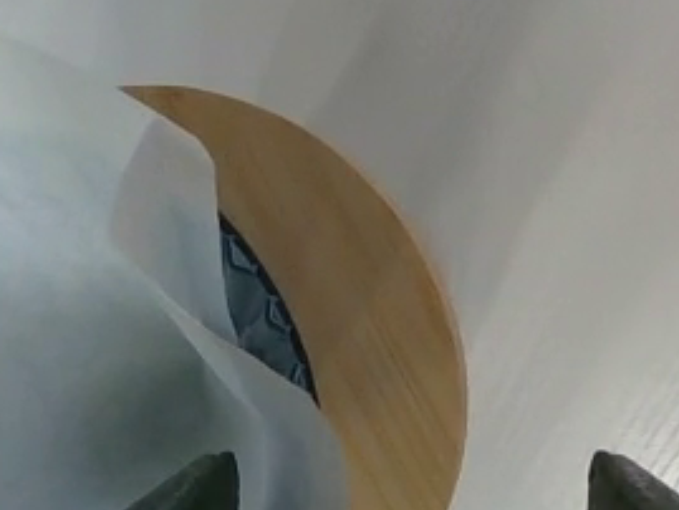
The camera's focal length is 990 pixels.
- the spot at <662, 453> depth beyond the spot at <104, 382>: 140 mm
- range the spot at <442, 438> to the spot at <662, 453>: 153 mm
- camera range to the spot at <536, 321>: 312 mm
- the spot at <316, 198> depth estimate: 182 mm
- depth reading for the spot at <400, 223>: 180 mm
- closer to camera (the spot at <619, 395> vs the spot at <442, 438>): The spot at <442, 438>
